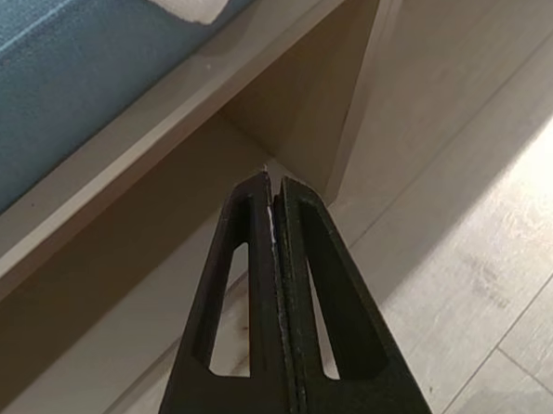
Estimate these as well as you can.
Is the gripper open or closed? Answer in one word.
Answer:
Closed
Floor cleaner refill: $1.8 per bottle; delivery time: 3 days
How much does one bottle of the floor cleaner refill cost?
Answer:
One bottle of the floor cleaner refill costs $1.8.
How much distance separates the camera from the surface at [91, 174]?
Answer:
approx. 0.294 meters
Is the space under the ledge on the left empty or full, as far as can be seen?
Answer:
Empty
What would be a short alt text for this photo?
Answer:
Black gripper above a pale wood-look floor
